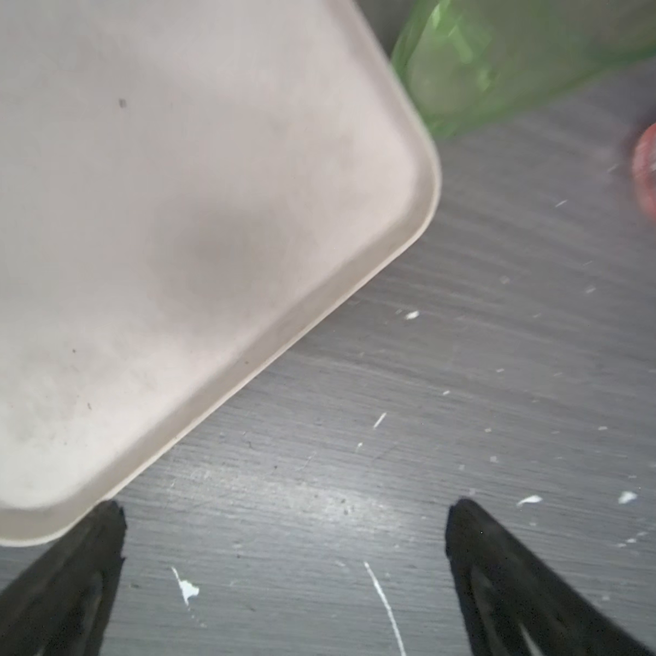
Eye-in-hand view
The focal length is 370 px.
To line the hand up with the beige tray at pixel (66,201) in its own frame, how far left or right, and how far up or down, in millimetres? 96 left and 57 up
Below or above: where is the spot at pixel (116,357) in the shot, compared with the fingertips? above
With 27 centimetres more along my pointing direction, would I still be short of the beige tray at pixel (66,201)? nope
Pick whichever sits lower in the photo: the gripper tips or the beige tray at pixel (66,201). the gripper tips
